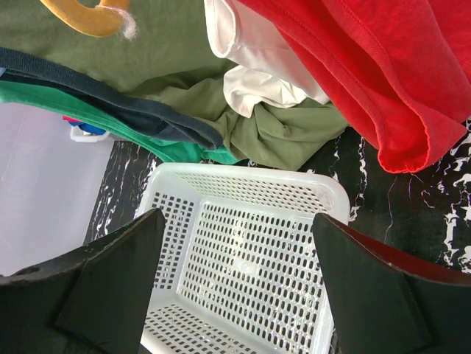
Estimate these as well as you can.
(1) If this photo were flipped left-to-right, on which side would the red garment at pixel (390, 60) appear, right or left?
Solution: left
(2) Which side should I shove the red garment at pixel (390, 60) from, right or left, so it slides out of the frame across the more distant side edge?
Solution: right
